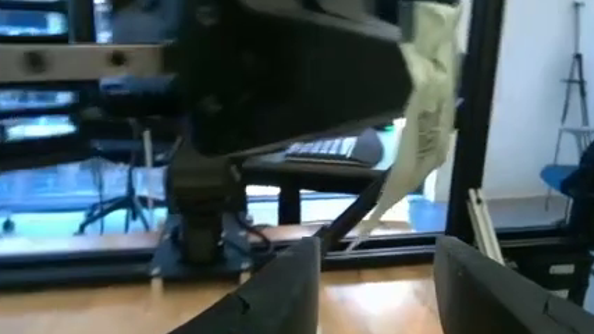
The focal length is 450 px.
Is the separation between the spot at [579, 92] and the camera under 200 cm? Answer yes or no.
no
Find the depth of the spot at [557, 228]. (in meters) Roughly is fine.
approx. 0.68 m
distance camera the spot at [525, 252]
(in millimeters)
approx. 639 mm
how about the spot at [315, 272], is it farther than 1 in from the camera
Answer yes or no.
yes
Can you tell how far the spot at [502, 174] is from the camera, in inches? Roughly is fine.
approx. 126 in
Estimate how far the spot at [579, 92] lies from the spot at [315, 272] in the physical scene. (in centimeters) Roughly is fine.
approx. 361 cm
